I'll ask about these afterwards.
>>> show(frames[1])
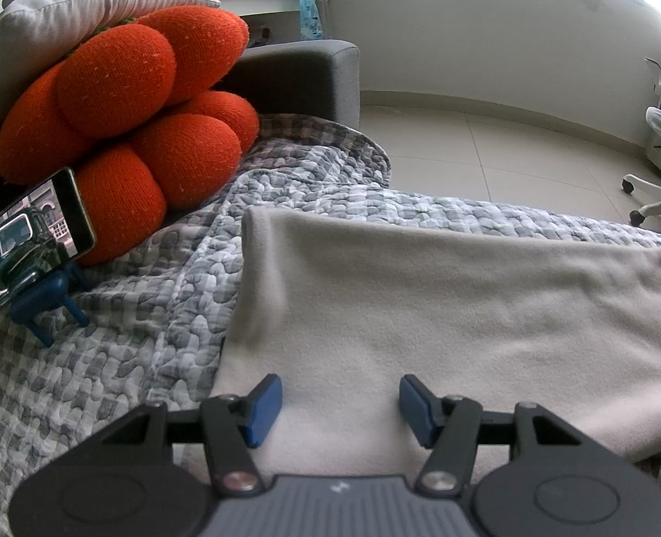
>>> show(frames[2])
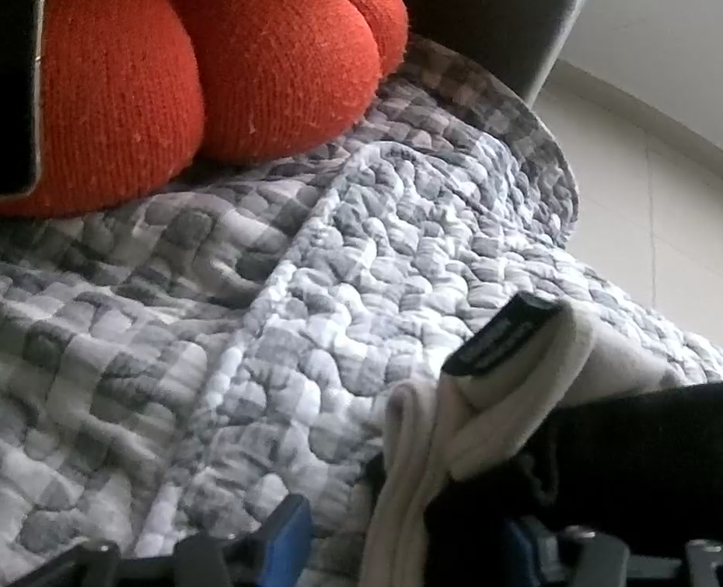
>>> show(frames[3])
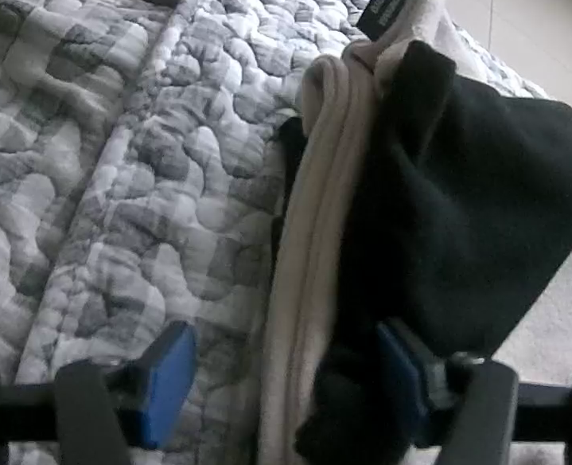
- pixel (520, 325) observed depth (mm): 180
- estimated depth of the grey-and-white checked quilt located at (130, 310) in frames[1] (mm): 242
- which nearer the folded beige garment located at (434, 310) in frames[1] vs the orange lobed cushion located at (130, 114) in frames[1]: folded beige garment
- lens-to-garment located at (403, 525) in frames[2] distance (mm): 133
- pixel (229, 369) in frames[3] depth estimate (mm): 177
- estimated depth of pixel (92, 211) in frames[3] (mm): 185
